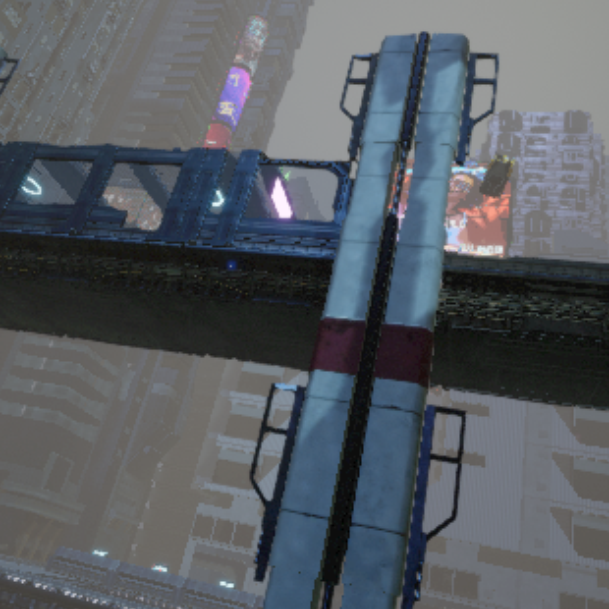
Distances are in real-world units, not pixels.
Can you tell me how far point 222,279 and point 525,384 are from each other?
793 centimetres

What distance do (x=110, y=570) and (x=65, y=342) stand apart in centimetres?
3083

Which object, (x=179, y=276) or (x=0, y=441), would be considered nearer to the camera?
(x=179, y=276)

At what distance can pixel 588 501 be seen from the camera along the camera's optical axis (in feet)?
233

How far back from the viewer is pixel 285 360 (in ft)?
59.4

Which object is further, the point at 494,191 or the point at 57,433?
the point at 57,433

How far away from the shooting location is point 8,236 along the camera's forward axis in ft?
53.7

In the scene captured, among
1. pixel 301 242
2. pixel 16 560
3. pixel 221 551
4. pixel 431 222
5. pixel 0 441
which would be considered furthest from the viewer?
pixel 221 551

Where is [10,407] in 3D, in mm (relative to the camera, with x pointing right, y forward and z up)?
(-33251, 71554, -11431)

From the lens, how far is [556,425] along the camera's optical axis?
7526cm

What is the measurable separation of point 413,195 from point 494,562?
230 feet

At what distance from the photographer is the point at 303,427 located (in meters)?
11.5

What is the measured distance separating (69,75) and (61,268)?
180ft

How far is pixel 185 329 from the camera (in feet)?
57.6

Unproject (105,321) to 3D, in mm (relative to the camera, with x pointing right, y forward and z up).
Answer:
(-5858, 18414, -437)

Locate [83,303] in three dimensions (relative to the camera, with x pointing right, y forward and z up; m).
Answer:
(-6.16, 17.44, 0.08)

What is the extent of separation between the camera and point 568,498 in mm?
71660

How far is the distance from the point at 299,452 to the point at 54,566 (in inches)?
1991

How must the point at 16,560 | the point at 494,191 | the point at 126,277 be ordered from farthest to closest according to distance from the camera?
the point at 16,560
the point at 494,191
the point at 126,277

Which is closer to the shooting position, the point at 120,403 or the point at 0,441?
the point at 0,441

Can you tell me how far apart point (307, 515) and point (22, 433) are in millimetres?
67363

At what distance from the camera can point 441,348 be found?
49.2ft

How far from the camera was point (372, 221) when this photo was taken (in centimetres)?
1318
